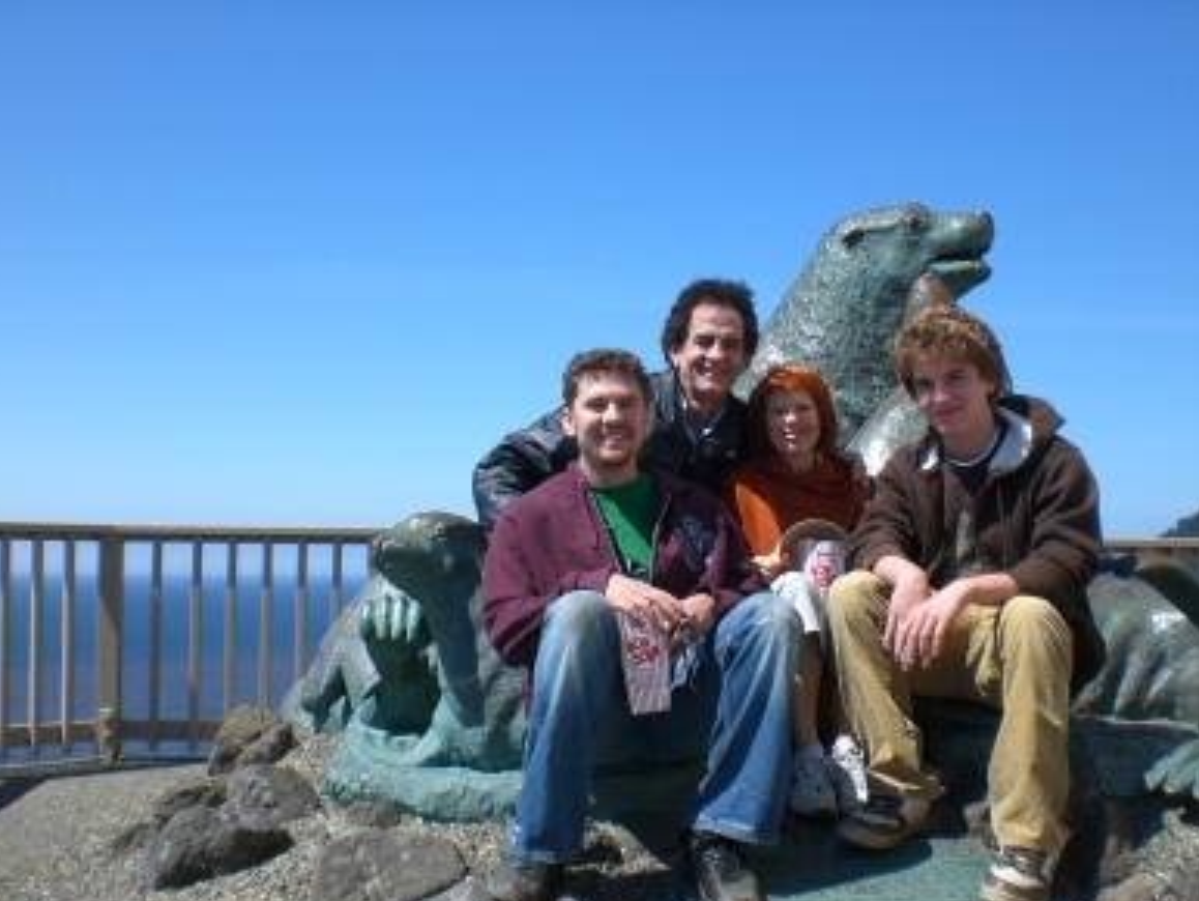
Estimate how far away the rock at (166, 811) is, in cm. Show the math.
Endpoints: (108, 844), (224, 781)
True size ≈ 39.1 cm
Size in pixels = √((224 − 108)² + (844 − 781)²) = 132 px
Focal length ≈ 1340 px
Depth = focal length × true size ÷ size in pixels = 1340 × 39.1 ÷ 132 = 396.9 cm
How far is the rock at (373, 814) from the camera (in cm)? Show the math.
Endpoints: (346, 812), (401, 817)
True size ≈ 15.0 cm
Size in pixels = √((401 − 346)² + (817 − 812)²) = 55 px
Depth = focal length × true size ÷ size in pixels = 1340 × 15.0 ÷ 55 = 365.5 cm
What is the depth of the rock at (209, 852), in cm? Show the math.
Endpoints: (144, 873), (288, 832)
True size ≈ 38.5 cm
Size in pixels = √((288 − 144)² + (873 − 832)²) = 150 px
Depth = focal length × true size ÷ size in pixels = 1340 × 38.5 ÷ 150 = 343.9 cm
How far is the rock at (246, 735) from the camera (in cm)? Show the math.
Endpoints: (214, 741), (295, 741)
True size ≈ 27.7 cm
Size in pixels = 295 − 214 = 81 px
Depth = focal length × true size ÷ size in pixels = 1340 × 27.7 ÷ 81 = 458.2 cm
